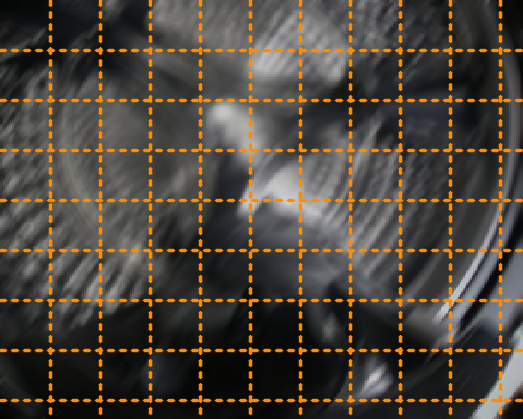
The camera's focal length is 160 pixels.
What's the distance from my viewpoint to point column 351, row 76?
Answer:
18.2 centimeters
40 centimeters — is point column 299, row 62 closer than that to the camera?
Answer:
Yes
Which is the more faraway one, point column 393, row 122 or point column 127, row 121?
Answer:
Point column 393, row 122
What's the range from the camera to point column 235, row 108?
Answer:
14.5 centimeters
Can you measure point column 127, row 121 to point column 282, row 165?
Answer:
19.3 centimeters
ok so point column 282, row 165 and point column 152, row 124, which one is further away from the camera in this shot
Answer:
Point column 282, row 165
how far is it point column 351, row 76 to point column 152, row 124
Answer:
28.6 centimeters
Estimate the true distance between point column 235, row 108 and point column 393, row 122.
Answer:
24.3 centimeters
